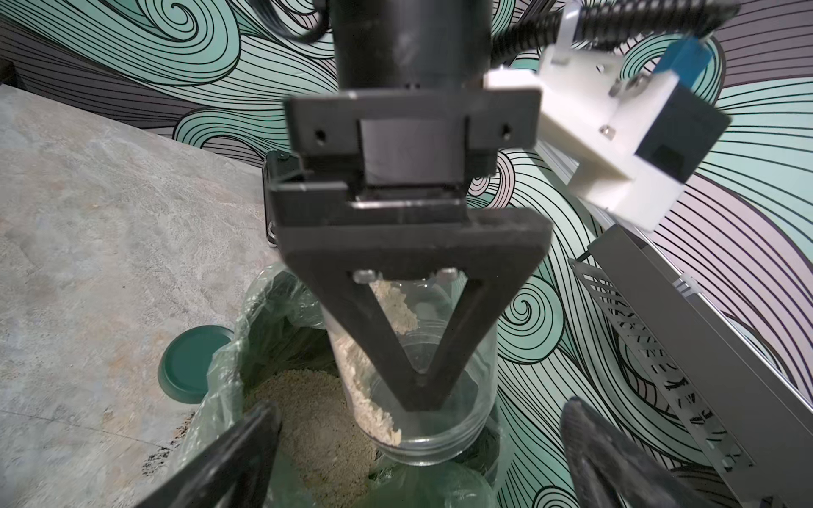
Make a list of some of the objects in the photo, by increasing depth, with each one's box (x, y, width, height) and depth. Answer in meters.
1. green plastic bag: [452, 398, 62, 93]; 0.203 m
2. gray metal rack: [570, 225, 243, 283]; 0.234 m
3. beige powder: [244, 370, 132, 138]; 0.316 m
4. green round lid: [158, 325, 75, 79]; 0.326 m

